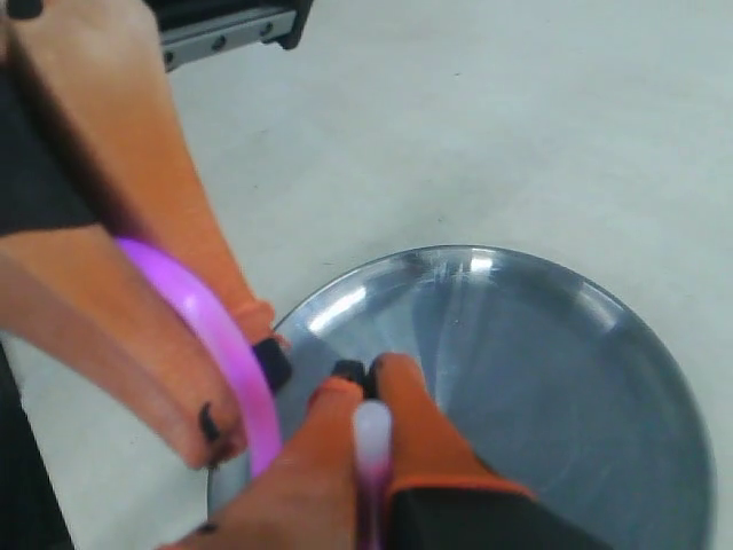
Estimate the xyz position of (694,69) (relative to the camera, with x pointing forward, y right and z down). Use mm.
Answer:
(467, 270, -148)

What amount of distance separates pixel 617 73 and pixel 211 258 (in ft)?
1.502

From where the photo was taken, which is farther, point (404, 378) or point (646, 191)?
point (646, 191)

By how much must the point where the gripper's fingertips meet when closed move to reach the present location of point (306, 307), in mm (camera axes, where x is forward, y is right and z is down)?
(264, -42, 6)

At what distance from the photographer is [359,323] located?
375 mm

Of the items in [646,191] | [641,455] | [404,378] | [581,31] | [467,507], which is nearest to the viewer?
[467,507]

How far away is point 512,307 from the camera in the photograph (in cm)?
35.3

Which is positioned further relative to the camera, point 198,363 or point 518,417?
point 518,417

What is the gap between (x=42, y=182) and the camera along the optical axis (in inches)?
4.65

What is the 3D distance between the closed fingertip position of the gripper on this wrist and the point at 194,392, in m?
0.042

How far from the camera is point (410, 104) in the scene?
531mm

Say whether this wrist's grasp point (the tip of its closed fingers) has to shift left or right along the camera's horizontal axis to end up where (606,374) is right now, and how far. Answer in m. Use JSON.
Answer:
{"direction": "right", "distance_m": 0.131}

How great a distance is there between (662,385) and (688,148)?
0.199 meters

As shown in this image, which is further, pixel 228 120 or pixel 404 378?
pixel 228 120

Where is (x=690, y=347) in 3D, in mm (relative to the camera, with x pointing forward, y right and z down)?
(319, 182, 55)

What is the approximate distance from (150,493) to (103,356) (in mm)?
266

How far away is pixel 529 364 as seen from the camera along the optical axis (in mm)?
328

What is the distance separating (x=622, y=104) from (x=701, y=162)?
0.085m

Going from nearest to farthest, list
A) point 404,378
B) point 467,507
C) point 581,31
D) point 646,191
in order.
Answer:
1. point 467,507
2. point 404,378
3. point 646,191
4. point 581,31

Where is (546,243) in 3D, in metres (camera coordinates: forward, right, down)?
(0.384, 0.123, -0.004)

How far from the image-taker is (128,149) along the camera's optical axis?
5.08 inches

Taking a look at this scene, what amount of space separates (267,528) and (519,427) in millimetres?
271

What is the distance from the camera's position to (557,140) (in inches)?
17.67

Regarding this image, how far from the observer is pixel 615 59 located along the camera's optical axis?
501 millimetres

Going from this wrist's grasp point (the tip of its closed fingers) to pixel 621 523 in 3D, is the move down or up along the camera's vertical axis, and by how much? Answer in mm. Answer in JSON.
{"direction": "down", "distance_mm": 95}

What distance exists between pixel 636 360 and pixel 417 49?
1.318 feet

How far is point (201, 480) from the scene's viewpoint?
0.349 meters
